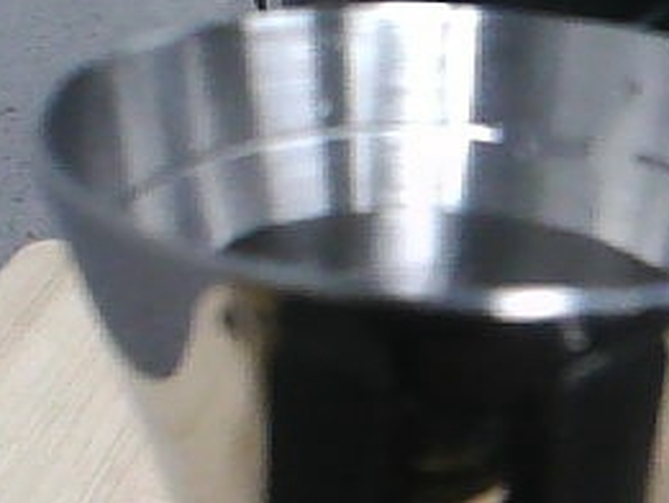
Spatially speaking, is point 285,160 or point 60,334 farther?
point 60,334

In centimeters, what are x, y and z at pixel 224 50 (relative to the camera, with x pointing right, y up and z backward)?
(-1.0, 1.8, -11.2)

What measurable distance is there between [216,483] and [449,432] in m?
0.017

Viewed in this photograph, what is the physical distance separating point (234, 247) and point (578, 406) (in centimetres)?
5.6

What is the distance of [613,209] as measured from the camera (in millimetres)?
115

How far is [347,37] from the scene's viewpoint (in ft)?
0.380

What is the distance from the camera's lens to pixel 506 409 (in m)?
0.060

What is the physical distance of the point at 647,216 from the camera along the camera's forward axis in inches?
4.48

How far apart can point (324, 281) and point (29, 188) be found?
35.3 cm

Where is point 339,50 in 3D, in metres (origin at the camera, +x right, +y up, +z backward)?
(0.001, 0.018, -0.116)

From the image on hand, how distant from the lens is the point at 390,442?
0.062 m

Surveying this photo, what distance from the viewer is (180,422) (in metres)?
0.072

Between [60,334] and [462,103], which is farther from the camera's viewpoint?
[60,334]

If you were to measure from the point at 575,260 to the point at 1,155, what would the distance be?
333 millimetres

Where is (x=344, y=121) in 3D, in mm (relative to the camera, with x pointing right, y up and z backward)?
(1, 12, -116)

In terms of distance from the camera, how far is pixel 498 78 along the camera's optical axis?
0.116 m

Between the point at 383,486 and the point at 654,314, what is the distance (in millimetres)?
16

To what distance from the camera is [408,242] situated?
4.58 inches

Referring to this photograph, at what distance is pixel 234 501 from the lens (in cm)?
7.0
